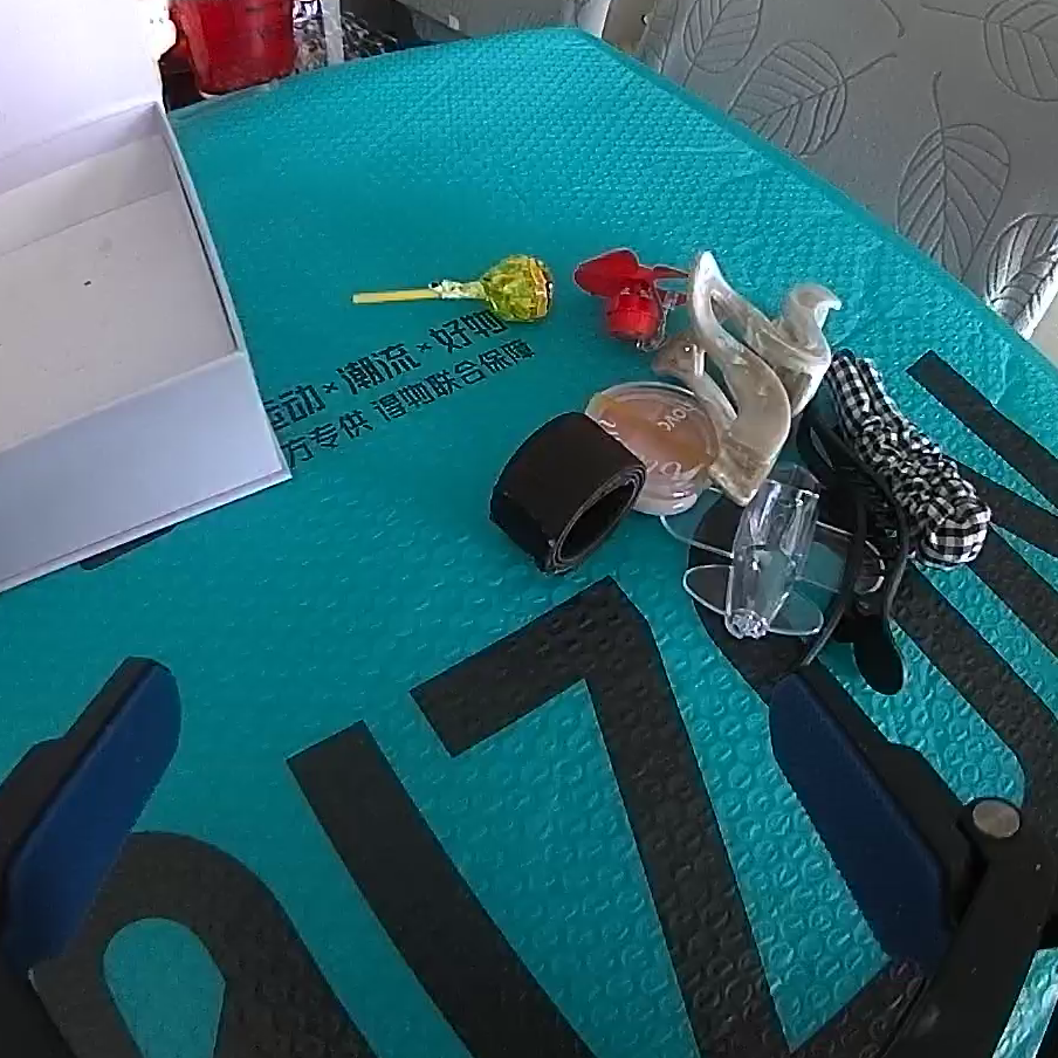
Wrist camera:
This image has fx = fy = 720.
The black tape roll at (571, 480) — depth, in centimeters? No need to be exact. 19 centimeters.
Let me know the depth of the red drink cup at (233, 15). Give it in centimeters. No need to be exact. 39 centimeters.
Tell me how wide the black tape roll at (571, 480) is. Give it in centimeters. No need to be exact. 4 centimeters.
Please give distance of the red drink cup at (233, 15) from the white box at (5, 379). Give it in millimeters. 291 millimeters.
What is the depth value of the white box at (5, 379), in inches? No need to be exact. 11 inches.
